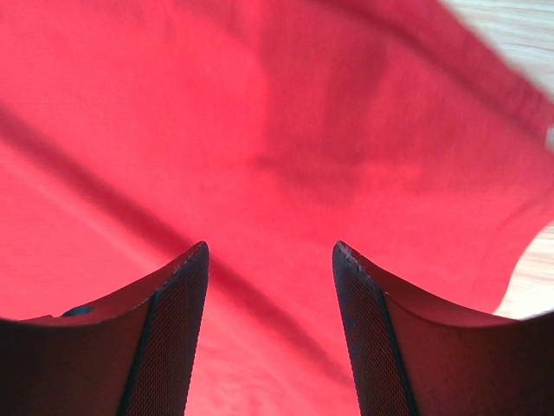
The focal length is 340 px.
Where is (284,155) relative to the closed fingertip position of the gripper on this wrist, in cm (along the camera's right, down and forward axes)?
(0.7, -4.6, 2.0)

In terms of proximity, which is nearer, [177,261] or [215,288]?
[177,261]

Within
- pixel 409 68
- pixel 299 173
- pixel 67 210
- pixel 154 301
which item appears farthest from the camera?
pixel 67 210

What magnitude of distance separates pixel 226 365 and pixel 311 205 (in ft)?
0.513

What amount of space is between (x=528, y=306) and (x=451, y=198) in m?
0.098

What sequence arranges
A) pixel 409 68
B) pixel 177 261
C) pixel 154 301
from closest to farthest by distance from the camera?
1. pixel 154 301
2. pixel 177 261
3. pixel 409 68

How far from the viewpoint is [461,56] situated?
0.140 meters

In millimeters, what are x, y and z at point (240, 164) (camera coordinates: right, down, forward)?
(-17, -22, 174)

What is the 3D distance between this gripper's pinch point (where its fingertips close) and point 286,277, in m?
0.066

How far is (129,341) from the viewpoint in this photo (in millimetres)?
71

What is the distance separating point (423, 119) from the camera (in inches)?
6.07

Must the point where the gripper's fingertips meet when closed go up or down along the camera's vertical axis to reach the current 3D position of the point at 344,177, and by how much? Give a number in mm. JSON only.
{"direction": "up", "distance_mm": 35}

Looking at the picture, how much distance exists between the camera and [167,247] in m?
0.205

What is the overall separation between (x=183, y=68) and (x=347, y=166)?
0.300ft

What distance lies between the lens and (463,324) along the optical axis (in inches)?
2.44

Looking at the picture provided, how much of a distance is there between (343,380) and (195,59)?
0.800 feet

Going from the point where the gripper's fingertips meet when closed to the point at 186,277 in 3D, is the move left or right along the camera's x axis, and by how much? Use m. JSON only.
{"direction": "left", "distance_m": 0.028}

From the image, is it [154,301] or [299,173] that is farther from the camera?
[299,173]

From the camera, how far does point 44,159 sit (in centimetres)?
18.2

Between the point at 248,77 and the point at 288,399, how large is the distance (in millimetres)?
251

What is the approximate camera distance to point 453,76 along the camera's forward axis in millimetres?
144

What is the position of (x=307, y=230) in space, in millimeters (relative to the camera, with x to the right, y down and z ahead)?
(20, 13, 190)

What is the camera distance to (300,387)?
0.265m

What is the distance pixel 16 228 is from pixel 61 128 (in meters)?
0.084

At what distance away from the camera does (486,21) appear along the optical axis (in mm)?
133

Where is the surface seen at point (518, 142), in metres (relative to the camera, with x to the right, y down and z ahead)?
(0.115, -0.030, 0.155)

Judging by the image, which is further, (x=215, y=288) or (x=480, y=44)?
(x=215, y=288)
